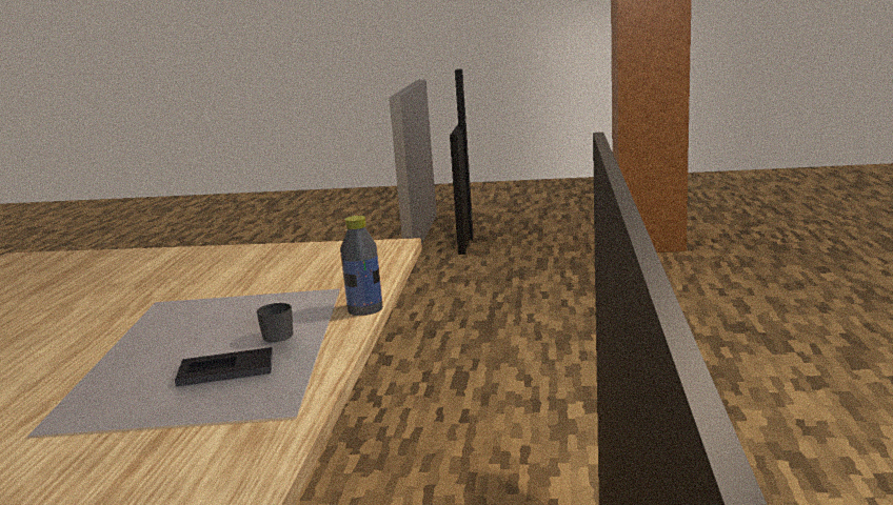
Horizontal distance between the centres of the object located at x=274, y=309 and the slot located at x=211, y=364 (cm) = 12.2
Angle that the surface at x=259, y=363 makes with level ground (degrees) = 2
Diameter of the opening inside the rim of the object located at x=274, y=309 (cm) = 4.6
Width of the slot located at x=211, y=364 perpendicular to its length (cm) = 3.2
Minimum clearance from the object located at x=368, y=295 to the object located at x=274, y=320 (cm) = 9.6
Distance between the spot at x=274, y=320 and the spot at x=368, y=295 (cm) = 15.2
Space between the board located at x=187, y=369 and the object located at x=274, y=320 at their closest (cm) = 3.6
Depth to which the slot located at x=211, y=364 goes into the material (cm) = 0.7
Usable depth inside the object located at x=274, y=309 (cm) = 3.4
